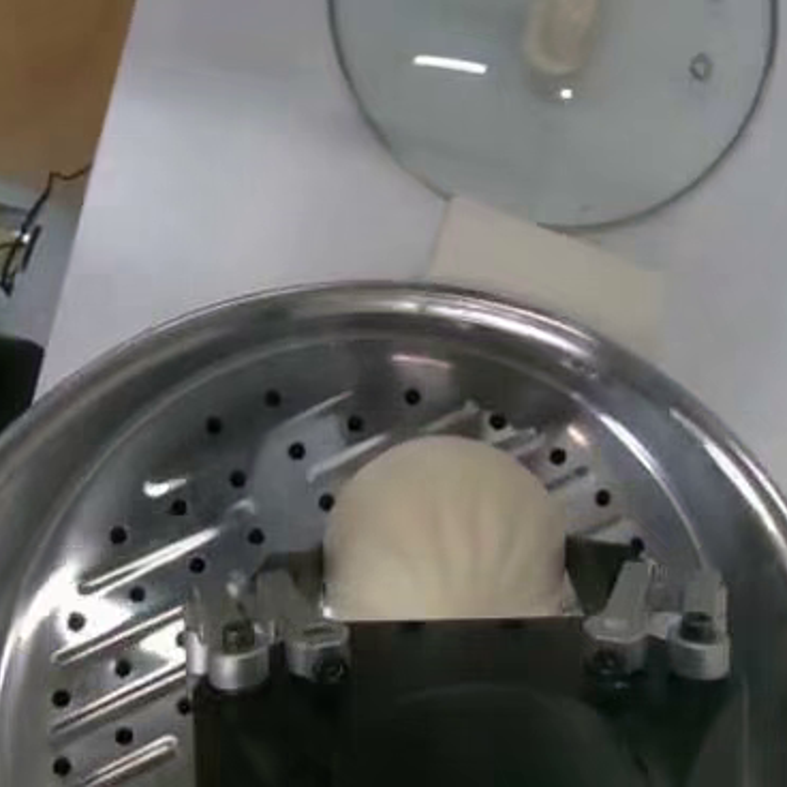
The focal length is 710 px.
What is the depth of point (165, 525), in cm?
27.0
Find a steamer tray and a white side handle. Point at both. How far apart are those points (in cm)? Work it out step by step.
Steamer tray: pixel (150, 578), depth ≈ 26.8 cm
White side handle: pixel (542, 268), depth ≈ 22.7 cm
Difference in the image plane ≈ 18.0 cm
Depth difference = 26.8 - 22.7 = 4.1 cm
Distance = √(difference in the image plane² + depth difference²) = √(18.0² + 4.1²) = 18.5 cm
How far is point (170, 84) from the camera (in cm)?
42.8
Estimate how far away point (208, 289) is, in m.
0.423
